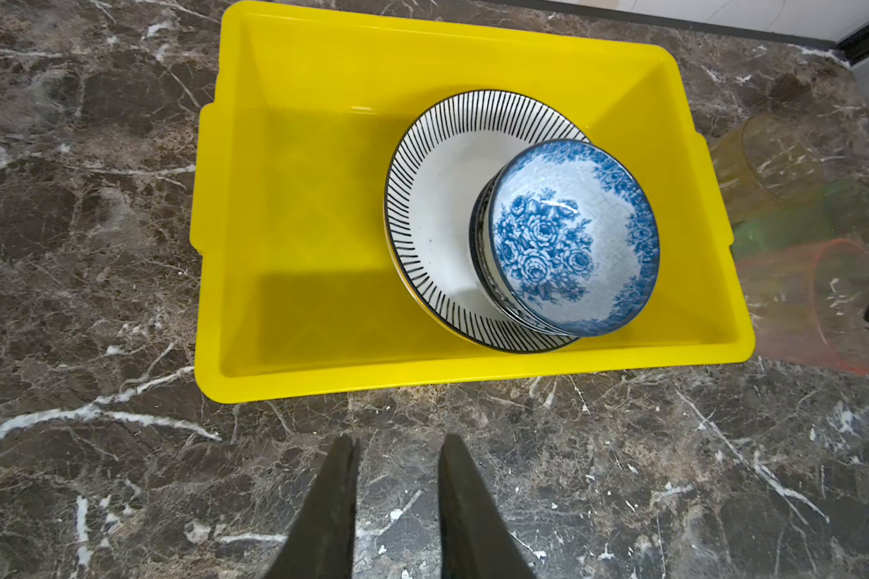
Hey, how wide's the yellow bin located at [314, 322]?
237 mm.
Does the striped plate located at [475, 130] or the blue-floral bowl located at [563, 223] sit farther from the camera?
The striped plate.
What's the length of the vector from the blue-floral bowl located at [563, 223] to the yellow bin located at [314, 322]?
204 mm.
